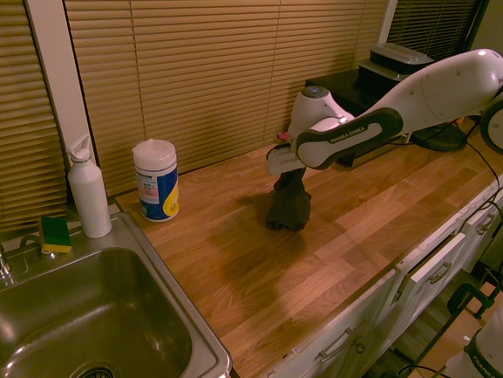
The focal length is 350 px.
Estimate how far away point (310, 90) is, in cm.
84.2
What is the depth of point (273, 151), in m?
0.93
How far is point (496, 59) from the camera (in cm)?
54.9
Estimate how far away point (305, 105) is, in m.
0.83
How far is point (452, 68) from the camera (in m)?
0.58
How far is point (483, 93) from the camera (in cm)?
56.0
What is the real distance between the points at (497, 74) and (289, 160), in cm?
51.8
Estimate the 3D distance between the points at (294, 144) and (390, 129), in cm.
29.9
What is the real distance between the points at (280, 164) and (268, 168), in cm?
3.3
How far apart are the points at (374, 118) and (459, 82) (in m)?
0.15
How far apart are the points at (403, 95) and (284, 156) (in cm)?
36.6
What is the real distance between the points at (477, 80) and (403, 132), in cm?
14.9
